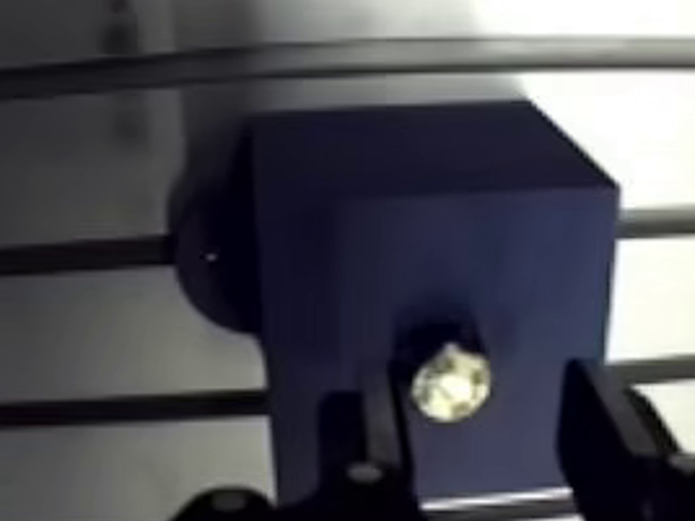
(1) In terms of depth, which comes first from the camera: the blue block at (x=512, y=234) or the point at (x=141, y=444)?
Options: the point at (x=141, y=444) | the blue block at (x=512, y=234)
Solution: the blue block at (x=512, y=234)
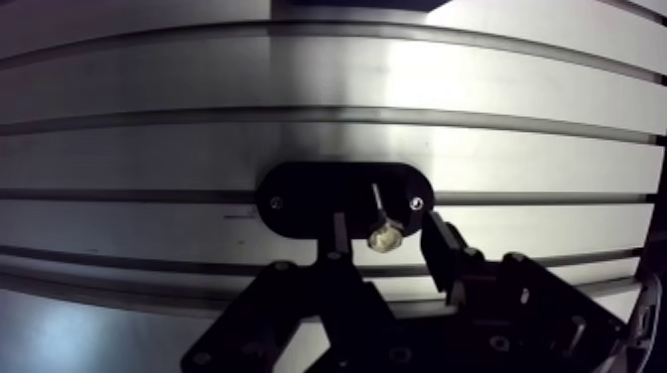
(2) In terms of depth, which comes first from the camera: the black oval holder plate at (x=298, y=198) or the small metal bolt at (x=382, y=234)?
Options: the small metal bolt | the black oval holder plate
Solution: the small metal bolt
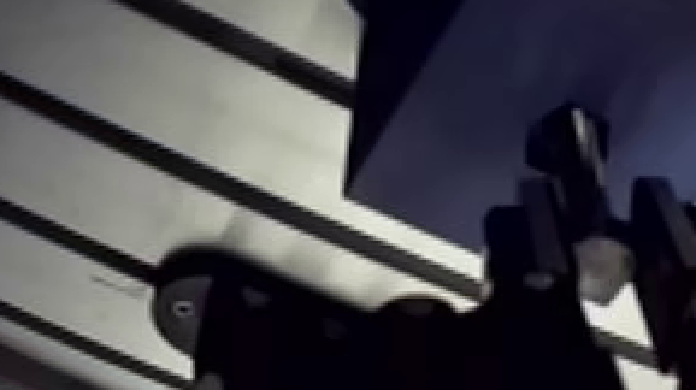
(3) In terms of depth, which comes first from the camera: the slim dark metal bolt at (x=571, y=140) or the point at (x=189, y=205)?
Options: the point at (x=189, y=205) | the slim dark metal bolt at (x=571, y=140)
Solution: the slim dark metal bolt at (x=571, y=140)
